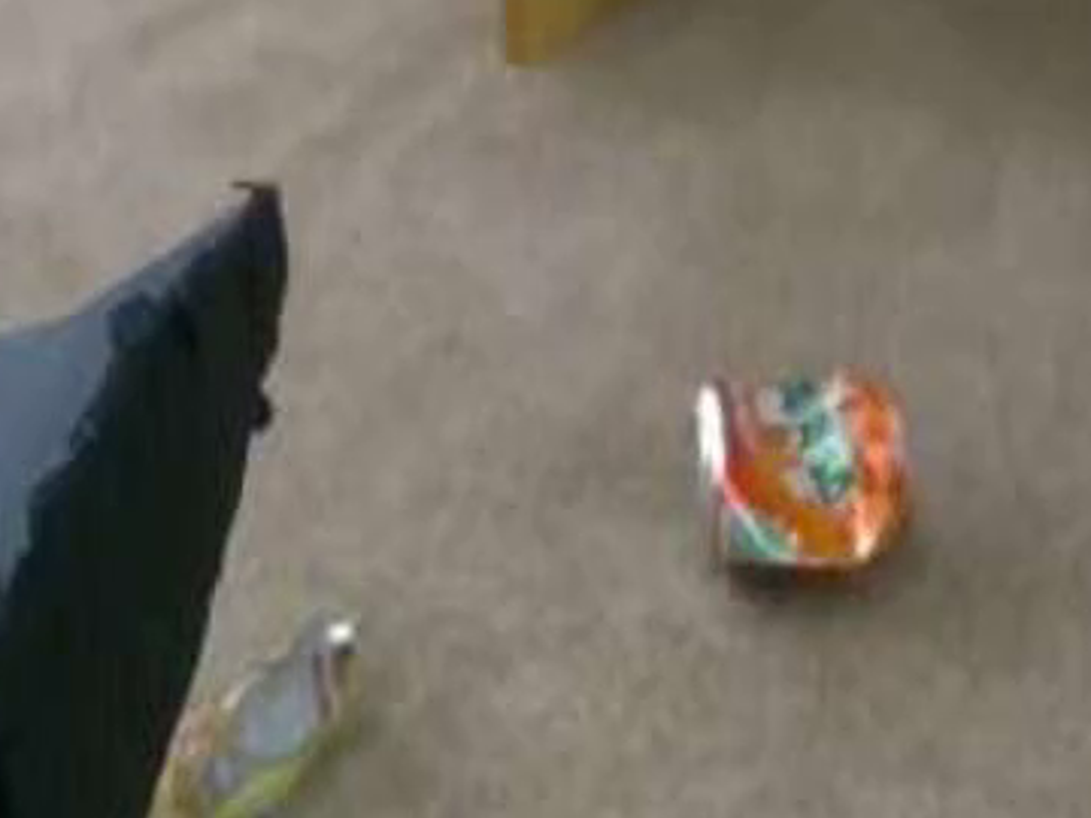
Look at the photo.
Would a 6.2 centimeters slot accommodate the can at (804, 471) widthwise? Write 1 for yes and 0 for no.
0
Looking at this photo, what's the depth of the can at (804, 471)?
68.1 centimeters.
